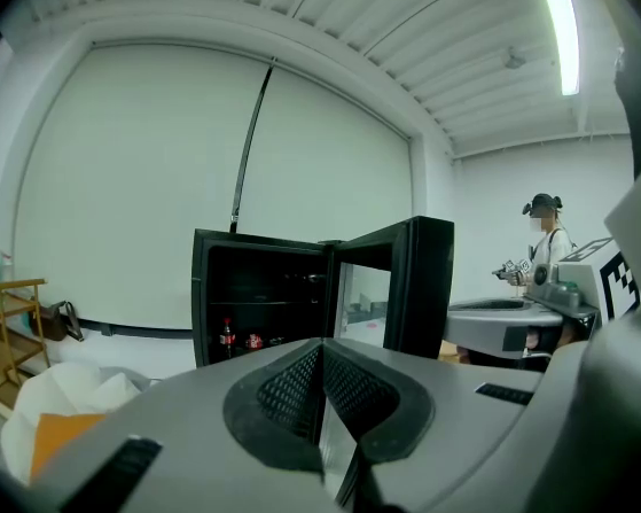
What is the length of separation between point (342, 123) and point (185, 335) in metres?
2.003

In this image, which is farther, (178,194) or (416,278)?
(178,194)

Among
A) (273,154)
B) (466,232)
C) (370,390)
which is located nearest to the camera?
(370,390)

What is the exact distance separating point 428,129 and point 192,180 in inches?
99.96

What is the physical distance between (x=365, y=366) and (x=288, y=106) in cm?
156.7

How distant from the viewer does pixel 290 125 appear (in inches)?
42.58

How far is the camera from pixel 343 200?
1340 mm

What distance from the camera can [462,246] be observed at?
212.8 centimetres

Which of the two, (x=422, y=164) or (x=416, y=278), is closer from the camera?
(x=416, y=278)

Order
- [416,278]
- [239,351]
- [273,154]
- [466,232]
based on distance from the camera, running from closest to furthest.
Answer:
[416,278] < [239,351] < [273,154] < [466,232]

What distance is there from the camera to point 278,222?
3.639 ft

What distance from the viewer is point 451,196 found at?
2.061 m

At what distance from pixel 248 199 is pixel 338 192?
0.690m

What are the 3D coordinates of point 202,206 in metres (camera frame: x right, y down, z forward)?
(-0.673, -0.288, 0.852)

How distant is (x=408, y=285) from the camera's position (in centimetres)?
12.1

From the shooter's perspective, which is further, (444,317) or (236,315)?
(236,315)

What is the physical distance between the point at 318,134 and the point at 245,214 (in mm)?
848

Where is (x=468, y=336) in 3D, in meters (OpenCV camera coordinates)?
(0.110, 0.060, 0.100)

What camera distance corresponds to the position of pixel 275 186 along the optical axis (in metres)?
1.080

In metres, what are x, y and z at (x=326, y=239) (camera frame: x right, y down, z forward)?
(0.043, -0.129, 1.283)

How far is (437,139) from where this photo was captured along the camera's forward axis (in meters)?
1.813

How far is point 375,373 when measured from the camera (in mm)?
66

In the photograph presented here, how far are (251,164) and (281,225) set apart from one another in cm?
44.6
